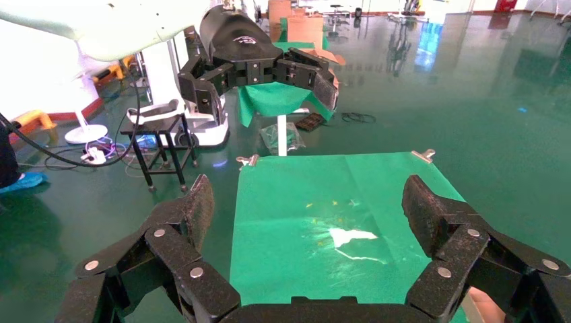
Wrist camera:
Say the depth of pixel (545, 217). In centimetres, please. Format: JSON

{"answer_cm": 181.9}

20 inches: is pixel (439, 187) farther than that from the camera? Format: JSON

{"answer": true}

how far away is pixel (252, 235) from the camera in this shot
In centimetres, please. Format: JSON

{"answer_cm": 68.0}

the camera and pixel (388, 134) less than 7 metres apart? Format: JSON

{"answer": true}

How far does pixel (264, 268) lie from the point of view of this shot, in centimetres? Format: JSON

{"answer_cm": 60.6}

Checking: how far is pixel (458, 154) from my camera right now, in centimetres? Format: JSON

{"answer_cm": 244.2}

